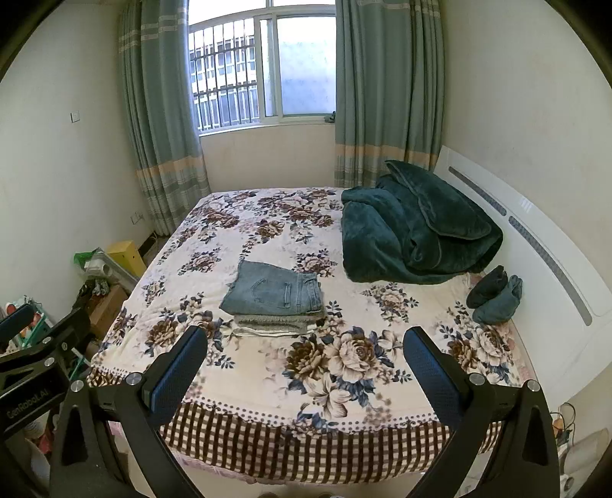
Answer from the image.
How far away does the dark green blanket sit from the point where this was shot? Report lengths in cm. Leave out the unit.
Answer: 92.5
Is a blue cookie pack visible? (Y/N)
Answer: N
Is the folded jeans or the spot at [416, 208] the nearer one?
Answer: folded jeans
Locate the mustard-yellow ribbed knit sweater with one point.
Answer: no mustard-yellow ribbed knit sweater in view
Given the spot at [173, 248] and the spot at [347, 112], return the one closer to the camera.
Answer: spot at [173, 248]
